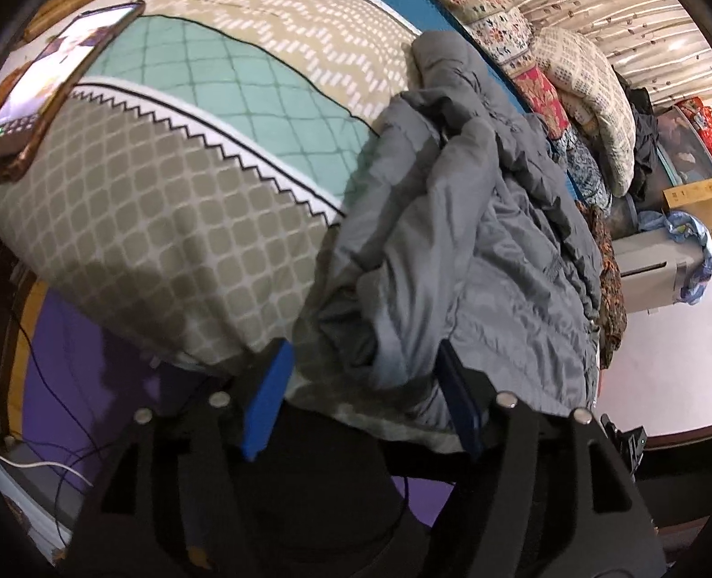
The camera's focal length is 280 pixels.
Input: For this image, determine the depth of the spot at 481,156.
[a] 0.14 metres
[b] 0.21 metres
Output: a
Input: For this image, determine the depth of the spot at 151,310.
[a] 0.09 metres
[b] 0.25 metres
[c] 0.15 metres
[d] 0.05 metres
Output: a
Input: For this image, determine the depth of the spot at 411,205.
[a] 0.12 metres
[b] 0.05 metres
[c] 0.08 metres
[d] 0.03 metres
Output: a
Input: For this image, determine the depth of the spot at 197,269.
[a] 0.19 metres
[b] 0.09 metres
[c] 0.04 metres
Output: b
